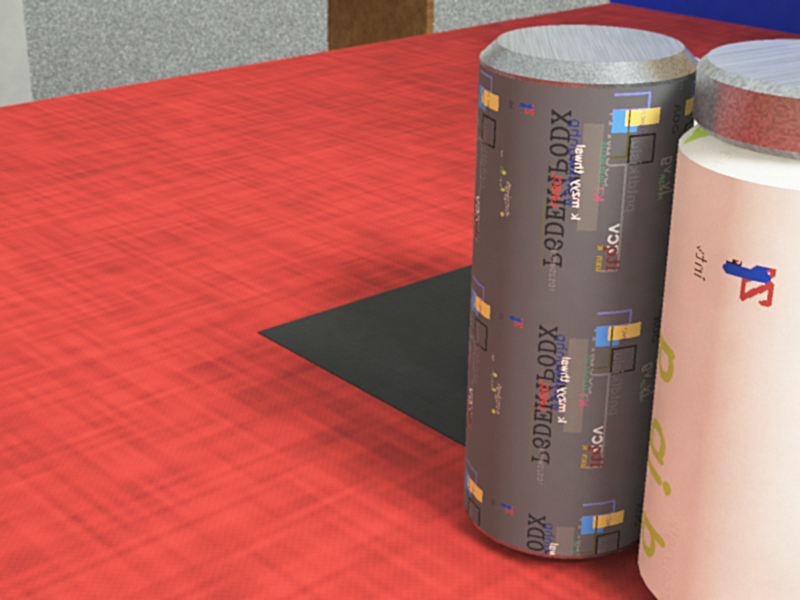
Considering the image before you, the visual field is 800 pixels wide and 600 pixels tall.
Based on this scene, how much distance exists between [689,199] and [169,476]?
182mm

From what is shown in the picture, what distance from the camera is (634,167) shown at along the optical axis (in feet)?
0.978

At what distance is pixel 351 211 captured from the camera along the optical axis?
611 millimetres

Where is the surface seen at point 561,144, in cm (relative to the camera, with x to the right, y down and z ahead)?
(3.7, -3.6, 29.6)

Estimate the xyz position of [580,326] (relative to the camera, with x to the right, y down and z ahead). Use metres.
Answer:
(0.044, 0.006, 0.312)

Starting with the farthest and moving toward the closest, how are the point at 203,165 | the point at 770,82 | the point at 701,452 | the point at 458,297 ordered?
the point at 203,165, the point at 458,297, the point at 701,452, the point at 770,82

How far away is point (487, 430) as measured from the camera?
0.336 metres

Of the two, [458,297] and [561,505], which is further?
[458,297]

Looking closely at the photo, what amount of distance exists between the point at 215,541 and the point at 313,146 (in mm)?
392

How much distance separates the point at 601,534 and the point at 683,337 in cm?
7.0

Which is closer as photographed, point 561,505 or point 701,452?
point 701,452

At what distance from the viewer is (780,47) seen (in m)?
0.294

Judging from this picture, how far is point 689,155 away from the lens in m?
0.282

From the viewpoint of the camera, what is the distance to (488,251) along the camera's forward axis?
0.320 metres

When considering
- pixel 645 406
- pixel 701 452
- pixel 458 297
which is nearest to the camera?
pixel 701 452

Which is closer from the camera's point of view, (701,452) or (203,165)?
(701,452)

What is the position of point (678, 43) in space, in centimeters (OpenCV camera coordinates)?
(6.7, -6.2, 31.2)

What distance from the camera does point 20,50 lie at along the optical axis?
314.2 cm

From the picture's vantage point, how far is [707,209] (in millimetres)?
277

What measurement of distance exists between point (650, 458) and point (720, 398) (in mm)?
37

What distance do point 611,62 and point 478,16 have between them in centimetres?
429.3

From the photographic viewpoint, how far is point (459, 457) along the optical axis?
0.396 metres

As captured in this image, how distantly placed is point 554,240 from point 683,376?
4.4 centimetres
